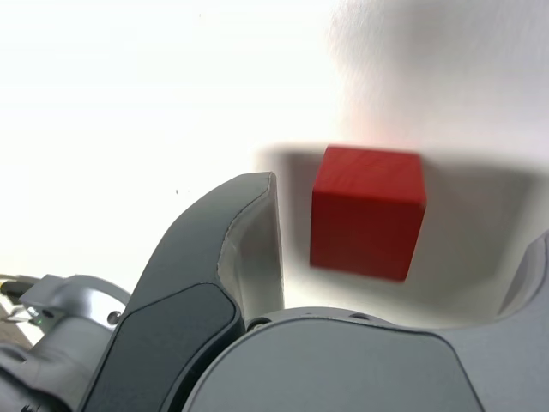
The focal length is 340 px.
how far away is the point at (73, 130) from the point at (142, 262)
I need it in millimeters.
approximately 103 millimeters
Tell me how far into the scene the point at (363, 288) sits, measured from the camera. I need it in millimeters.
approximately 200 millimeters
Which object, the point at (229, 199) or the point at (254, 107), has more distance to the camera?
the point at (254, 107)
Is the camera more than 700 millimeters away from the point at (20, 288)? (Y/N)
N
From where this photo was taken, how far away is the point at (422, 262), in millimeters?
approximately 177 millimeters
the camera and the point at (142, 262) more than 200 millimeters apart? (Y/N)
Y
